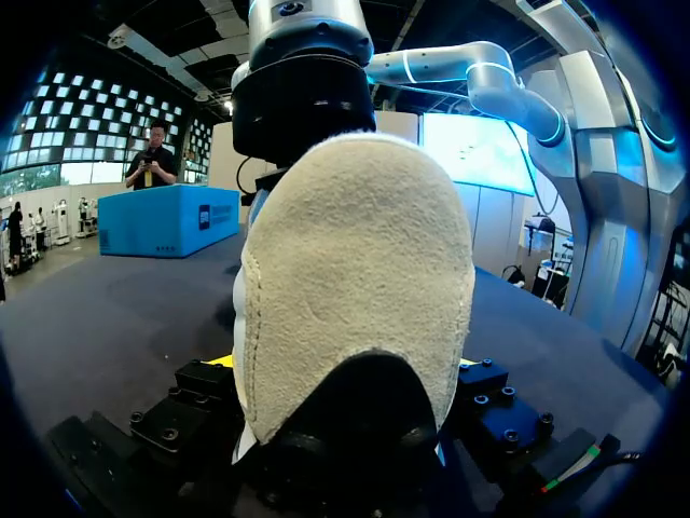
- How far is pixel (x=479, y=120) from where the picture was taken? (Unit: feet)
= 4.7
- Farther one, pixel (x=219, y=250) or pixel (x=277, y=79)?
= pixel (x=219, y=250)
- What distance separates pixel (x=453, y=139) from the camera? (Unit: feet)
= 5.2
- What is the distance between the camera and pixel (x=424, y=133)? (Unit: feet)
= 5.6
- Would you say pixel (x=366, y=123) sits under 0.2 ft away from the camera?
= no
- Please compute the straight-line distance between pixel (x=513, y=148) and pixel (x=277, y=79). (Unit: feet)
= 7.0
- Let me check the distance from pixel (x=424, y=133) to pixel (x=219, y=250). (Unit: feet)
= 6.5
